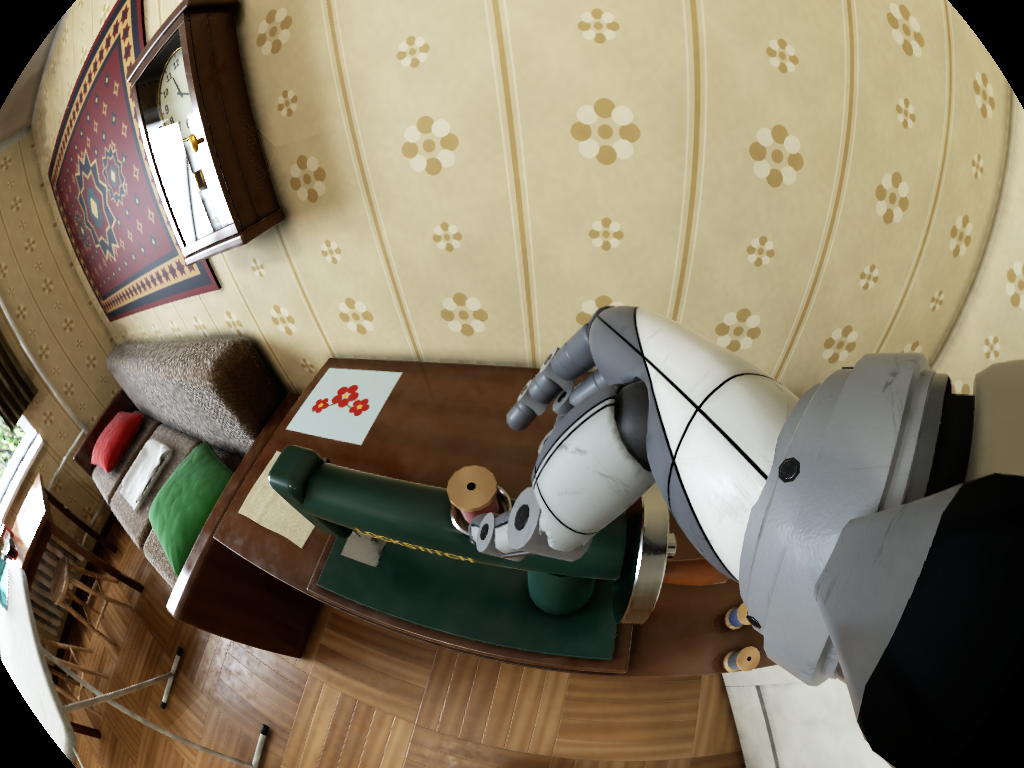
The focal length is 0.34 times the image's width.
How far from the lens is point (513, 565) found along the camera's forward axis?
0.24 meters

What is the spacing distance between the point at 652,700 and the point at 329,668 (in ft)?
3.54

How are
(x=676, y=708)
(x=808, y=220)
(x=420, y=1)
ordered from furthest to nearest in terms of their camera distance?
(x=676, y=708), (x=808, y=220), (x=420, y=1)

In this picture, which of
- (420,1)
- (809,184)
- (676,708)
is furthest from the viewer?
(676,708)

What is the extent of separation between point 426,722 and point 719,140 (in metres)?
1.54

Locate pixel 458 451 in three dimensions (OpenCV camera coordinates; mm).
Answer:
(-90, 113, 575)

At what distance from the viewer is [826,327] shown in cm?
47.5

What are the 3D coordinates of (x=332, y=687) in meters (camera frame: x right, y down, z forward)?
(-0.620, 1.047, 0.770)

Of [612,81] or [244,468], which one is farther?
[244,468]

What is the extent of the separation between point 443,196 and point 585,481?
21.10 inches

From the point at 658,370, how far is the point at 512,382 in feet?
1.98

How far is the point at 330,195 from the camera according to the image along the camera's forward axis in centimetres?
51.4

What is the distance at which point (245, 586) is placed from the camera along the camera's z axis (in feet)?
2.24

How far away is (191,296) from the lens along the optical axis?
765 millimetres

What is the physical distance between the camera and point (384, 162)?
463mm

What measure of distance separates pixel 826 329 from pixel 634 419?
0.71 metres

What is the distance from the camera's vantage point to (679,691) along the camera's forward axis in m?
0.70

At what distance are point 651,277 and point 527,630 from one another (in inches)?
20.91

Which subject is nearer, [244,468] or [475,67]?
[475,67]

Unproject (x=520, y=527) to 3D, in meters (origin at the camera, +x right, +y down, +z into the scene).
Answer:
(0.003, 0.046, 0.107)

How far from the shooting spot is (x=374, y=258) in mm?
599

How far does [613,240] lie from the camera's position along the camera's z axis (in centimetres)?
49.4

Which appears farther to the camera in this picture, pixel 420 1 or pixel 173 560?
pixel 173 560
